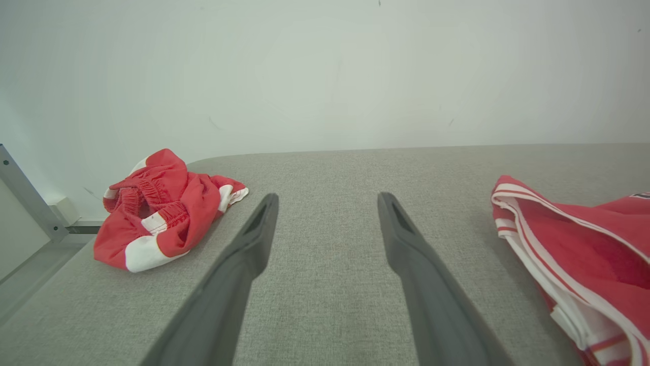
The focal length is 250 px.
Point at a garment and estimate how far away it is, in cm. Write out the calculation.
Pixel: (159, 196)
Opposite edges: (105, 263), (195, 173)
Size in pixels = sqrt((195 - 105)**2 + (263 - 173)**2) = 127 px
True size ~ 14.6 cm
Depth = focal length * true size / size in pixels = 250 * 14.6 / 127 = 28.7 cm
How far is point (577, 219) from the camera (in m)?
0.19
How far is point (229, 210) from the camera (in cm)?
30.8
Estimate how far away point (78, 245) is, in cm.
73.9
